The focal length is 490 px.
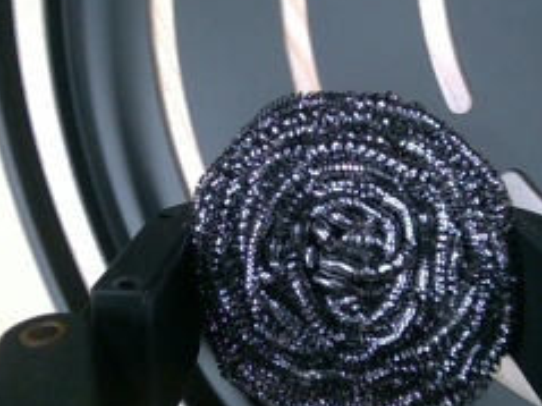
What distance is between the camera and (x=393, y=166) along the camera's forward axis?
0.080 metres

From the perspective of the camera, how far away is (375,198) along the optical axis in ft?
0.261

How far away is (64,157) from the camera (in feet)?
0.518

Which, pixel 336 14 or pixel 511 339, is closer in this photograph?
pixel 511 339

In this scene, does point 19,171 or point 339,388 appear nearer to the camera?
point 339,388

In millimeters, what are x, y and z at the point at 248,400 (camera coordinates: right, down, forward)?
(-7, 59, 149)

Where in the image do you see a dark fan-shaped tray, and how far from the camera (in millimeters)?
(520, 64), 138 millimeters

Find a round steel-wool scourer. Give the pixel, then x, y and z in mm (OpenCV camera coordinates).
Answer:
[352,257], at (13, 9, 80)

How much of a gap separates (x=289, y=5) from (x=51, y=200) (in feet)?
0.314

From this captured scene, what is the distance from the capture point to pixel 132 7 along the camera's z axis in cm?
15.2

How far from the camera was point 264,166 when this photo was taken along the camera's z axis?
83 millimetres

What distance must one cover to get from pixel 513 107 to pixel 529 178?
0.068ft

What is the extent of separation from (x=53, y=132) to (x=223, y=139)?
0.181 feet

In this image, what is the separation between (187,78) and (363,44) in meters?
0.054

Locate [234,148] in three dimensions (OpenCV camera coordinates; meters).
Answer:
(-0.006, -0.009, 0.085)

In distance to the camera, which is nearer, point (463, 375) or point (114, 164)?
point (463, 375)

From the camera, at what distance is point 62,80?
0.156 m

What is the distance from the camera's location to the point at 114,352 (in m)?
0.070

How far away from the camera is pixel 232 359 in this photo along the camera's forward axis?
3.34 inches
